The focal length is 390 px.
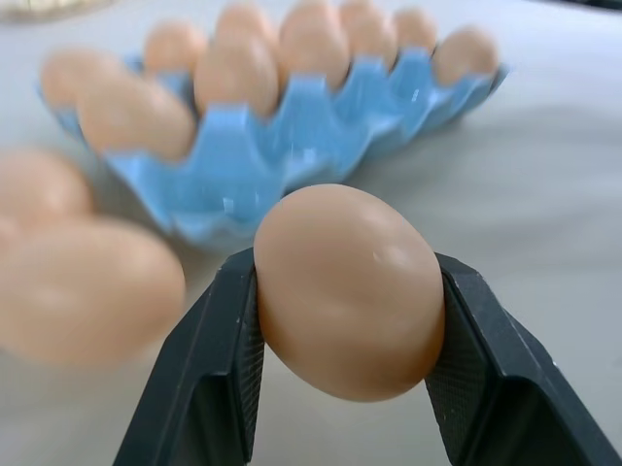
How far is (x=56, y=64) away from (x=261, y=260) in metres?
0.146

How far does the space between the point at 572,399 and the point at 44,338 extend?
10.9 cm

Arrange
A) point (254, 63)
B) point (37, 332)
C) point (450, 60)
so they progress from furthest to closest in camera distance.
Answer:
point (450, 60) > point (254, 63) > point (37, 332)

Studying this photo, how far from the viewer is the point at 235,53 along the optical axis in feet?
0.527

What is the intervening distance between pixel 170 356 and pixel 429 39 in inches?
9.92

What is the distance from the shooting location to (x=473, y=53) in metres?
0.226

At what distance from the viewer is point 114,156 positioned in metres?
0.136

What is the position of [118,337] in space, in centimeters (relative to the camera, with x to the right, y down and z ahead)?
(-4.8, 2.6, 9.5)

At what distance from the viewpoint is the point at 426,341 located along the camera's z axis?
0.070m

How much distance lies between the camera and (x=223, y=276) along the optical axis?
7.6 centimetres

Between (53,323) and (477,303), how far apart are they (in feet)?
0.306

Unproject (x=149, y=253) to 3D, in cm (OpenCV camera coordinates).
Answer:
(-4.3, 0.5, 10.2)

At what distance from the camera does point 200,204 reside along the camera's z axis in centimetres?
14.8

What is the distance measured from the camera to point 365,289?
0.234 feet

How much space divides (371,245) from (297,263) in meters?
0.015

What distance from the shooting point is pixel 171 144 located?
0.147m

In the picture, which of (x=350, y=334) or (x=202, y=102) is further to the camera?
(x=202, y=102)

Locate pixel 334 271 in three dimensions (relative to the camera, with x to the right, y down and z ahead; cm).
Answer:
(0.5, 0.7, 7.3)

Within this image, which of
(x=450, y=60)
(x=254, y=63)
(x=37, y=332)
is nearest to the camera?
(x=37, y=332)

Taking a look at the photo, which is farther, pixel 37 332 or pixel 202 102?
pixel 202 102

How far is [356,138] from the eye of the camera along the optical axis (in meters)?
0.173

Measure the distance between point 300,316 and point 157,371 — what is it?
2.6 centimetres

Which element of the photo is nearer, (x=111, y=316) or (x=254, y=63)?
(x=111, y=316)
